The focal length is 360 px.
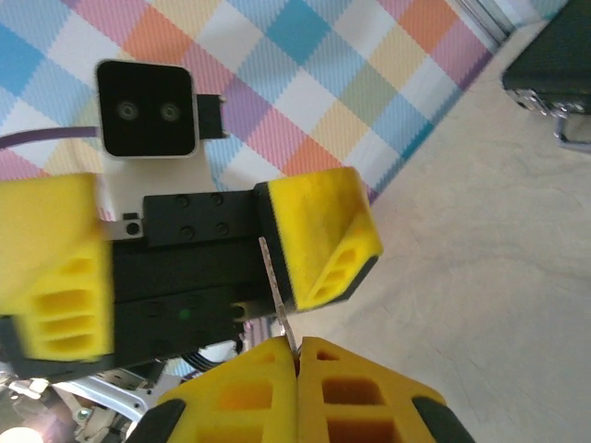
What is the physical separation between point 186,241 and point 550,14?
2.362 feet

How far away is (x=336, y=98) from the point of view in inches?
27.27

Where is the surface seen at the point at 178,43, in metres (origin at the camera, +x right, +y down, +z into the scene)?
(-0.196, -0.311, 0.626)

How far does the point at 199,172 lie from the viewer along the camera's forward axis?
0.181 metres

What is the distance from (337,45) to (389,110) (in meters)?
0.158

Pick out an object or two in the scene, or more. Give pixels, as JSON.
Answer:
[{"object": "key", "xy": [278, 295]}]

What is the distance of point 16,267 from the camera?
77mm

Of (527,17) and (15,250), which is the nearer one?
(15,250)

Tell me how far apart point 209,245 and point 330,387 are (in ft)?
0.344

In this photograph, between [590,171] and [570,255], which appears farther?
[590,171]

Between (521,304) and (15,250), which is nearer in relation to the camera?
(15,250)

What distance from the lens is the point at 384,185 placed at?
75.7 cm

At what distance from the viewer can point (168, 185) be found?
6.88 inches

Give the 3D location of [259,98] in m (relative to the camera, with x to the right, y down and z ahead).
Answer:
(-0.058, -0.231, 0.673)

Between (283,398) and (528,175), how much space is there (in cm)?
44.1

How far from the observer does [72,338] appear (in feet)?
0.322

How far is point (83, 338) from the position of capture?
0.100 meters

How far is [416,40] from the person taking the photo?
0.683 m
